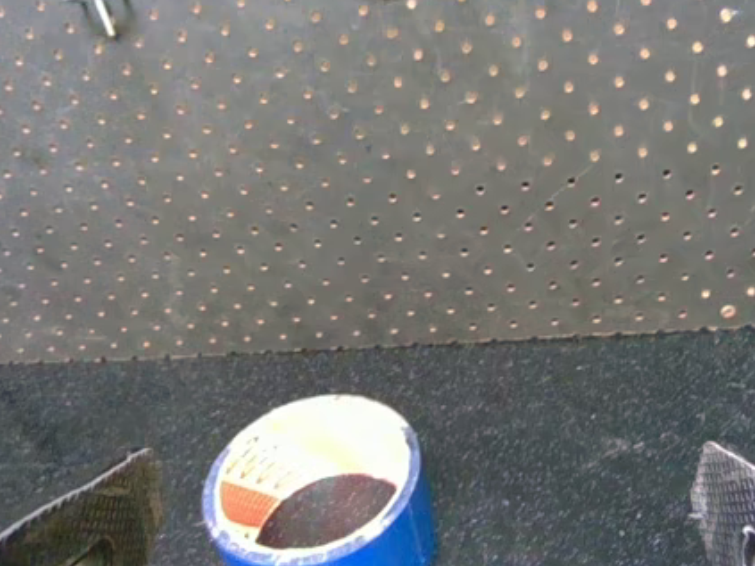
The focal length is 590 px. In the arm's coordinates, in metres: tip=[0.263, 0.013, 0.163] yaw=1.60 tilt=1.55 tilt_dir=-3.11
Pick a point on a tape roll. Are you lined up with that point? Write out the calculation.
Tape roll: at (322, 554)
Where the gripper would land if it went straight down: below the picture
Error right in the picture ≈ -0.052 m
Error up in the picture ≈ 0.059 m
Picture right, in the arm's axes = (cos(yaw), sin(yaw)) = (cos(1.60), sin(1.60)) = (-0.029, 1.000)
Picture up, in the arm's axes = (-sin(yaw), cos(yaw)) = (-1.000, -0.029)
Move = error right × picture right + error up × picture up = -0.052 × (-0.029, 1.000) + 0.059 × (-1.000, -0.029) = (-0.057, -0.054) m
New position = tip + move = (0.263, 0.013) + (-0.057, -0.054) = (0.206, -0.041) m
Distance to move = √((-0.057)² + (-0.054)²) = 0.079 m
Lined up (within 0.02 m)? 0.079 ≥ 0.02, so no
